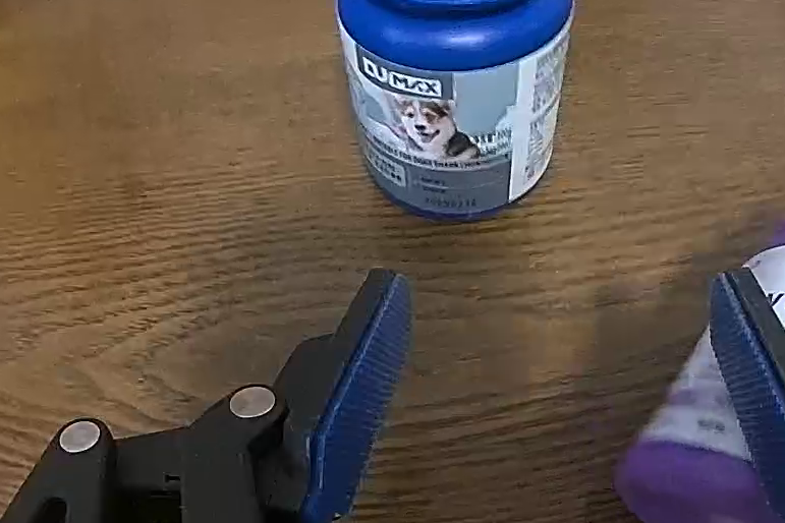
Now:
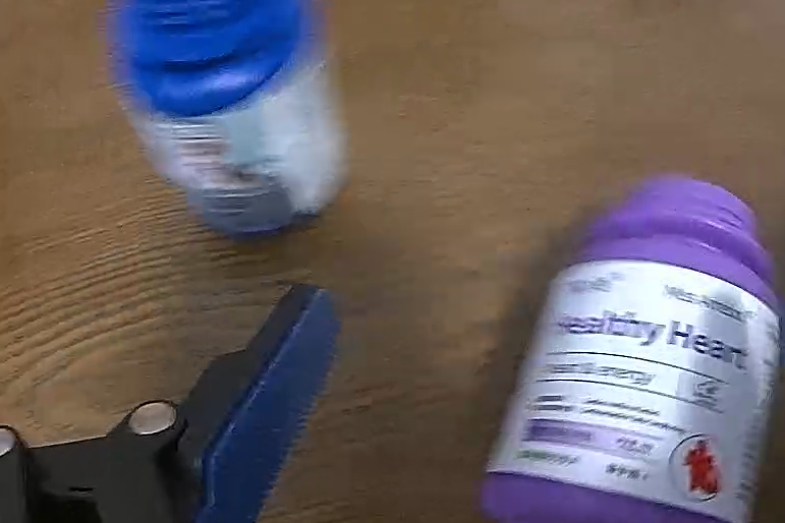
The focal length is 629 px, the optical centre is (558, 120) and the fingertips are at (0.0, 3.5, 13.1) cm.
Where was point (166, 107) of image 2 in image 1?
[389, 53]
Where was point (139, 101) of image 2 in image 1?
[360, 41]
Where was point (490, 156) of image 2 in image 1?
[674, 160]
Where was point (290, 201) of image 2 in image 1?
[508, 183]
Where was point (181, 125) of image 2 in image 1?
[401, 76]
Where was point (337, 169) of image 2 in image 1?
[545, 155]
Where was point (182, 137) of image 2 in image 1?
[399, 91]
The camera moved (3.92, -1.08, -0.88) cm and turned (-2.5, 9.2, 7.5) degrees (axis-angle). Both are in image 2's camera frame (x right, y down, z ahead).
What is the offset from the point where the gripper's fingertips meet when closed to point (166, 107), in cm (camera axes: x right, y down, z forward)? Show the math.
In image 1: (389, 53)
Lens distortion: too large to triangulate
Depth by eye ≈ 14.2 cm
Right of the camera ≈ -10.3 cm
Down from the camera ≈ -0.3 cm
Offset = (right, down, depth) - fingertips = (-10.3, -0.3, 14.2) - (0.0, 3.5, 13.1) = (-10.3, -3.8, 1.1) cm
Would closing now pinch that exact spot? no
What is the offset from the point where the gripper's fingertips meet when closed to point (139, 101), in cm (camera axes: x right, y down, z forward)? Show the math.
In image 1: (360, 41)
Lens distortion: too large to triangulate
Depth by eye ≈ 14.3 cm
Right of the camera ≈ -11.4 cm
Down from the camera ≈ -0.5 cm
Offset = (right, down, depth) - fingertips = (-11.4, -0.5, 14.3) - (0.0, 3.5, 13.1) = (-11.4, -4.0, 1.2) cm
Would closing now pinch that exact spot? no
